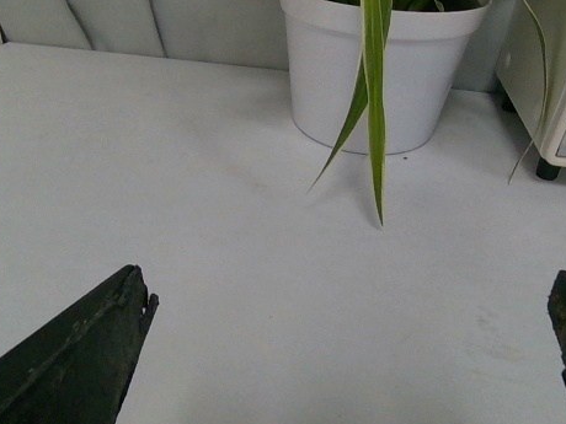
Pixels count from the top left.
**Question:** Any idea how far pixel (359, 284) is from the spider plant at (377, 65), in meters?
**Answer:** Approx. 0.133 m.

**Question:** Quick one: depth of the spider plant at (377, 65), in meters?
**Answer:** Approx. 0.291 m.

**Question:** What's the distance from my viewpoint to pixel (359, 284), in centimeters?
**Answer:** Approx. 30.1 cm.

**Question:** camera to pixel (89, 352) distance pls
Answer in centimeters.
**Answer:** Approx. 7.8 cm.

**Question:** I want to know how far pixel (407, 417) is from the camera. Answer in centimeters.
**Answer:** Approx. 22.9 cm.

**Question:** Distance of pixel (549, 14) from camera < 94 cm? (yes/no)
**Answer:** Yes.

